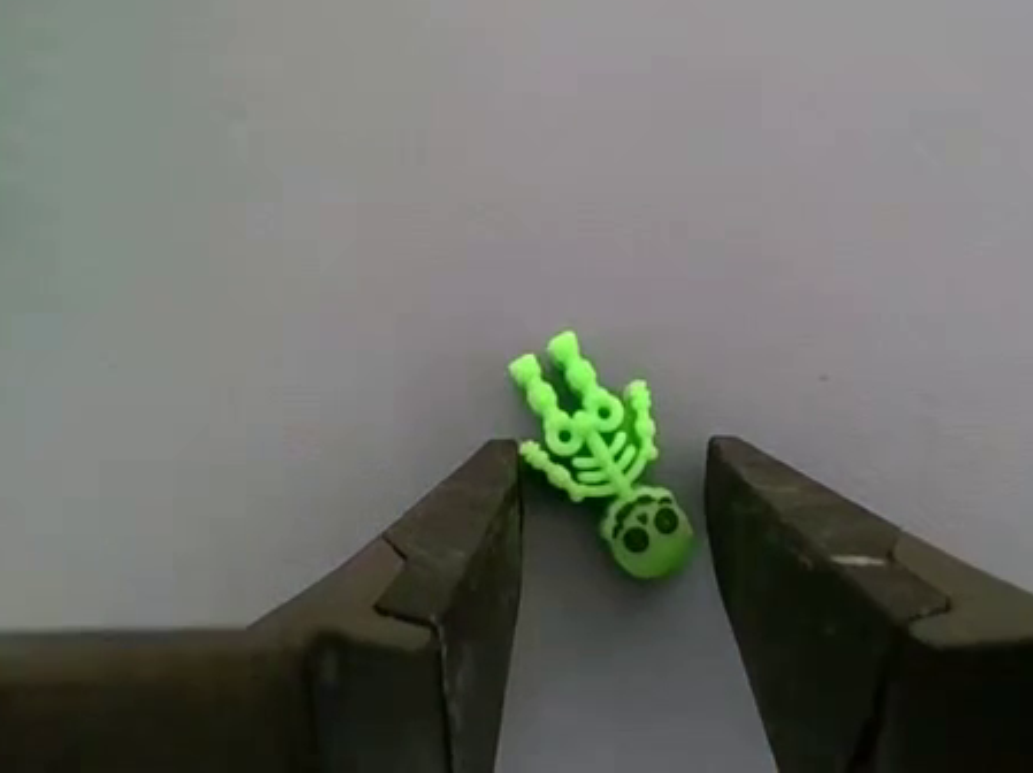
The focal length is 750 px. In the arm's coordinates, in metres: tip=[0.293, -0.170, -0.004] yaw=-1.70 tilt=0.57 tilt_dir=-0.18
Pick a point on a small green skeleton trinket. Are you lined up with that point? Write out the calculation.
Small green skeleton trinket: at (599, 449)
Spot straight below the gripper: (606, 484)
Error right in the picture ≈ -0.003 m
Error up in the picture ≈ 0.005 m
Picture right, in the arm's axes = (cos(yaw), sin(yaw)) = (cos(-1.70), sin(-1.70)) = (-0.129, -0.992)
Picture up, in the arm's axes = (-sin(yaw), cos(yaw)) = (0.992, -0.129)
Move = error right × picture right + error up × picture up = -0.003 × (-0.129, -0.992) + 0.005 × (0.992, -0.129) = (0.005, 0.002) m
Target = tip + move = (0.293, -0.170) + (0.005, 0.002) = (0.298, -0.168) m
Distance to move = √(0.005² + 0.002²) = 0.005 m
Lined up (within 0.02 m)? 0.005 < 0.02, so yes
